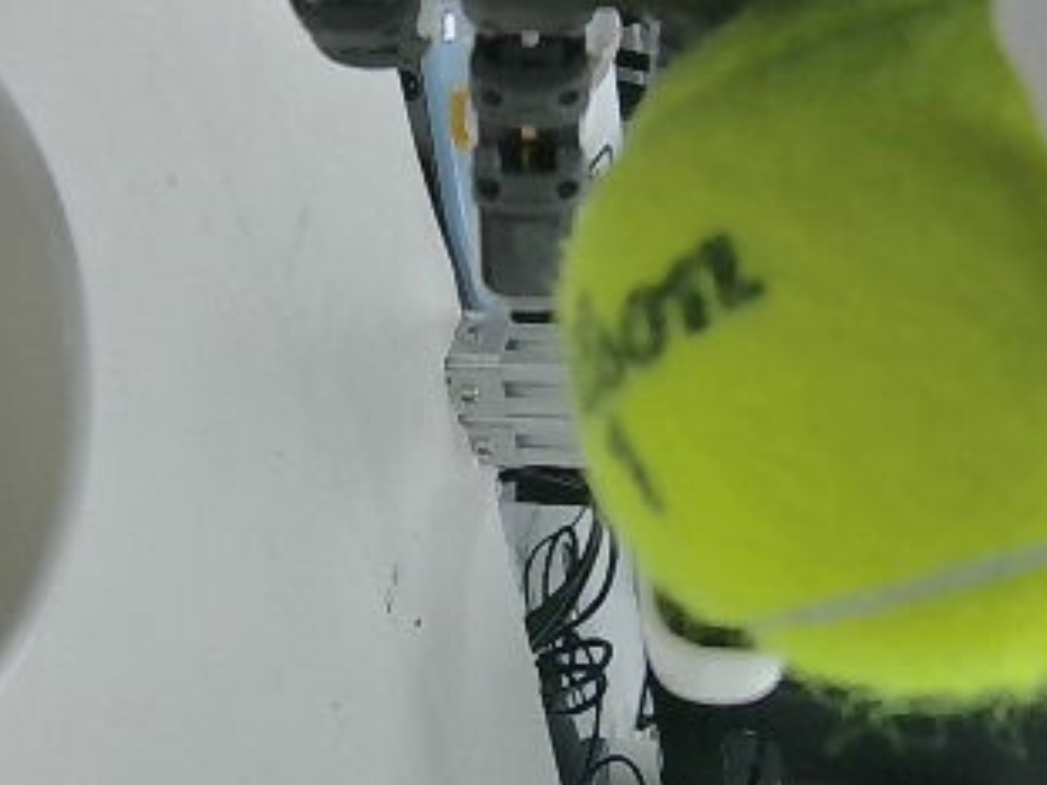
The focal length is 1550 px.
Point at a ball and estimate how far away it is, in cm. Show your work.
Pixel: (887, 446)
Edges: (707, 38), (1007, 701)
Span in the image = sqrt((1007 - 707)^2 + (701 - 38)^2) = 728 px
Actual span ≈ 5.4 cm
Depth = focal length * actual span / span in the image = 1550 * 5.4 / 728 = 11.5 cm
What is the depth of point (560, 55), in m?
0.22
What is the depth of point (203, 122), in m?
0.48
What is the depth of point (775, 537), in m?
0.12
